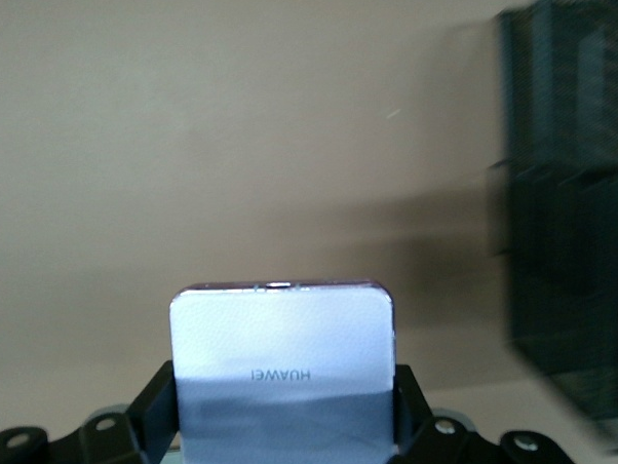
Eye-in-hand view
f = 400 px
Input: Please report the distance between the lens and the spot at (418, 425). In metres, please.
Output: 0.114 m
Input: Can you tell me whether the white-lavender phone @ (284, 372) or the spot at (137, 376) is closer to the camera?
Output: The white-lavender phone @ (284, 372)
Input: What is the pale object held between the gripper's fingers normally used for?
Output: Making calls and using apps
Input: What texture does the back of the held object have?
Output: A fine, leather-like grain
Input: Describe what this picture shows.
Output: A black gripper holds a pale phone with its back showing in front of a plain beige surface, with a blurry dark object on the right.
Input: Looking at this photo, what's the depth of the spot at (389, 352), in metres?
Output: 0.135 m
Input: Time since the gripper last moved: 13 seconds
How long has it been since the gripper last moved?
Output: 13 seconds
